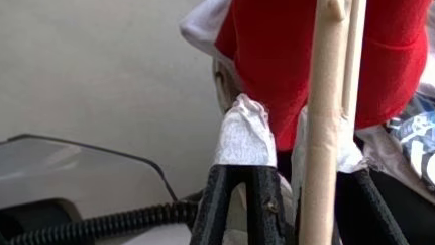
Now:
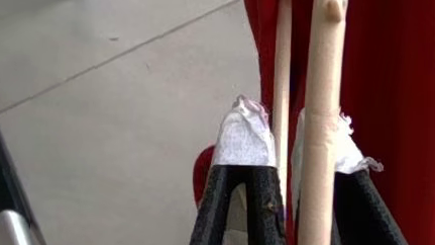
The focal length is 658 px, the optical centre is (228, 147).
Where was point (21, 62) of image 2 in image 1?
out of view
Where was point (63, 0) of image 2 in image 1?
out of view
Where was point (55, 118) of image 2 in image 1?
out of view
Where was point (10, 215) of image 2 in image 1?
out of view
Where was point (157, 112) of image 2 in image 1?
out of view
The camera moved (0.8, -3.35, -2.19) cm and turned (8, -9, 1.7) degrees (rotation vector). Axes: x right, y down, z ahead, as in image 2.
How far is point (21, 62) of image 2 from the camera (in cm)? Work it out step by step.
Match in image 1: out of view, so can't triangulate
Depth by eye ≈ 125.4 cm
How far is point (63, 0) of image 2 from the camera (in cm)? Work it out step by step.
Match in image 1: out of view, so can't triangulate
Depth by eye ≈ 132.1 cm
